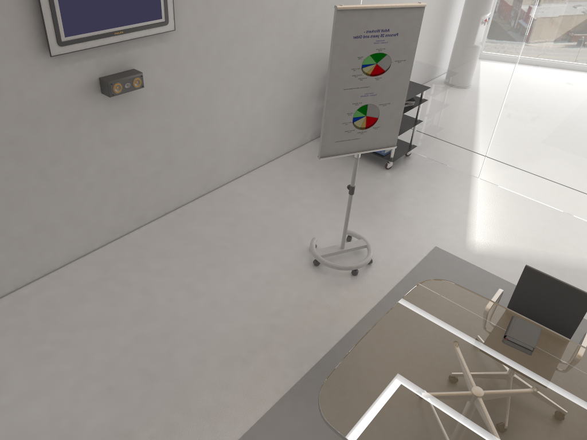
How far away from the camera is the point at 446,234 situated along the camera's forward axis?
4832mm

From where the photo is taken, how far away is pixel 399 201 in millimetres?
5235

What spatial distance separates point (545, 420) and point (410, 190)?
129 inches

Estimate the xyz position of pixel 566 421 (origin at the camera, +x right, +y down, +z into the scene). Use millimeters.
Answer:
(1296, 958, 2416)

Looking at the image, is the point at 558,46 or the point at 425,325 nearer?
the point at 425,325

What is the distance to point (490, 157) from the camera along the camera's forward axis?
5562 millimetres

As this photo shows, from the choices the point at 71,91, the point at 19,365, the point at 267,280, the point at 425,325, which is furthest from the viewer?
the point at 267,280

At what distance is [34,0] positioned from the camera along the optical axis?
3.09m

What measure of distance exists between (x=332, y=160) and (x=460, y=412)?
381cm

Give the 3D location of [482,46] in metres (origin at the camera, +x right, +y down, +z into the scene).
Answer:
(1.91, -1.75, 5.13)

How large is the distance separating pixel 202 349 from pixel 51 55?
7.13 feet

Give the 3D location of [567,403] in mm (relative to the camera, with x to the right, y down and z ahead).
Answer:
(1347, 901, 2501)

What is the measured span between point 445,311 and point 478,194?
2.86 m

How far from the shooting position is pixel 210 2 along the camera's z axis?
413 cm

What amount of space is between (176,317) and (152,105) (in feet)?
5.62

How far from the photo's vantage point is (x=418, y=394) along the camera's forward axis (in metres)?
2.48

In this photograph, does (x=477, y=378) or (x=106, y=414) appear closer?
(x=477, y=378)

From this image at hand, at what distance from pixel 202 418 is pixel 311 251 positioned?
1704 mm

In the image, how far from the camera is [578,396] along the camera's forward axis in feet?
8.32

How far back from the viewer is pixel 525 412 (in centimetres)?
244

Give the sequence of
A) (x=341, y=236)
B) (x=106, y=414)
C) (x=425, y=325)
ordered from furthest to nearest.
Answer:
(x=341, y=236) > (x=106, y=414) > (x=425, y=325)

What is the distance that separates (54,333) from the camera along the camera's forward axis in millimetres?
3541
